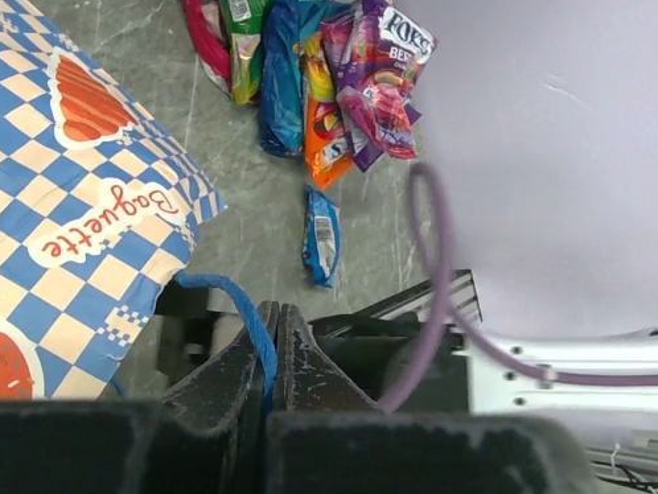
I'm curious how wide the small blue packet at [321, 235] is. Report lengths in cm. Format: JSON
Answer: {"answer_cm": 4.1}
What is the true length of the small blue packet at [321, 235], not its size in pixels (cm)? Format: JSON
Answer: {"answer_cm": 10.8}
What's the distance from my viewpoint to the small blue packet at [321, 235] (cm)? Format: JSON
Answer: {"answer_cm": 60.4}
